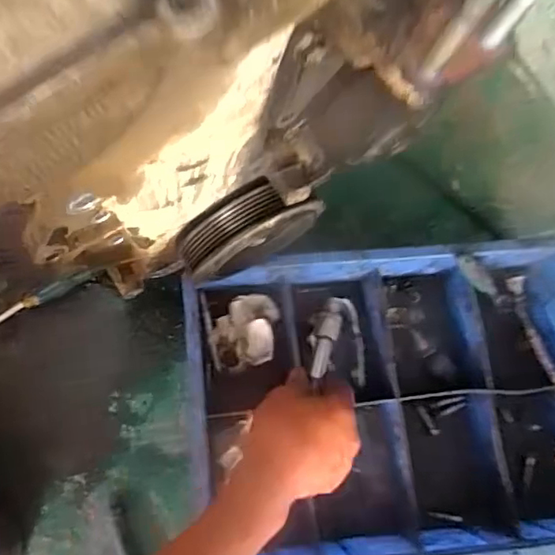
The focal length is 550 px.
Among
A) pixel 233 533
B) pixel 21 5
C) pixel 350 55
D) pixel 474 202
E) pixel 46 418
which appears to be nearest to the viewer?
pixel 21 5

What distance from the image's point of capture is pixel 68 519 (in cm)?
60.0

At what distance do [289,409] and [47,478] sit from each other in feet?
1.152

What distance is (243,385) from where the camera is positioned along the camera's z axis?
62.8 cm

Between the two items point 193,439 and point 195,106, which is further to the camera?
point 193,439

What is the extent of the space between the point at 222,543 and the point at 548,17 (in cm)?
83.3

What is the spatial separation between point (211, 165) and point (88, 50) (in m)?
0.235

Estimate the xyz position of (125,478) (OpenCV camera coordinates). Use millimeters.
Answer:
(-170, 223, 614)

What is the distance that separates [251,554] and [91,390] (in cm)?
34.3

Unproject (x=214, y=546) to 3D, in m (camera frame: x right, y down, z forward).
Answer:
(-0.040, 0.165, 0.346)

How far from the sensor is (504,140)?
78.4 centimetres

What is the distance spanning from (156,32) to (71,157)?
64mm

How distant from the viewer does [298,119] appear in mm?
381

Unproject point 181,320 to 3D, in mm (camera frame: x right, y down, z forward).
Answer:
(-114, 50, 646)

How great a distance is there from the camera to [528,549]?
563mm

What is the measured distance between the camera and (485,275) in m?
0.653

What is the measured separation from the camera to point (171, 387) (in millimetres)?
637

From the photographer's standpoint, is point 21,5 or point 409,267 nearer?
point 21,5

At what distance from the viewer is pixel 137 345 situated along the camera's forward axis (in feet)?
2.110

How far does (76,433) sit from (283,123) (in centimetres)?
44.4

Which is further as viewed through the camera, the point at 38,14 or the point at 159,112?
the point at 159,112

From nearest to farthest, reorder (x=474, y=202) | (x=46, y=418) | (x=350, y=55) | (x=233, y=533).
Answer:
1. (x=350, y=55)
2. (x=233, y=533)
3. (x=46, y=418)
4. (x=474, y=202)

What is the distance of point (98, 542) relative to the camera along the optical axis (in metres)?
0.598
